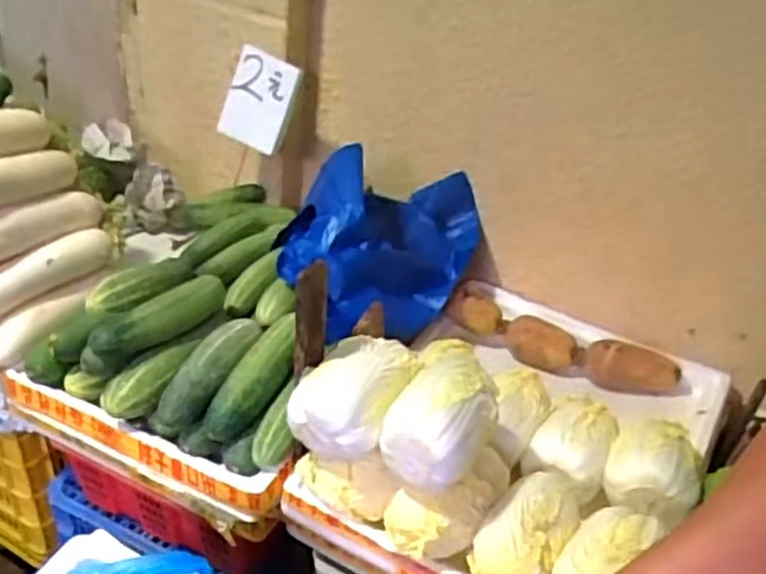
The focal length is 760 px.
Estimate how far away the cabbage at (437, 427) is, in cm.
82.9
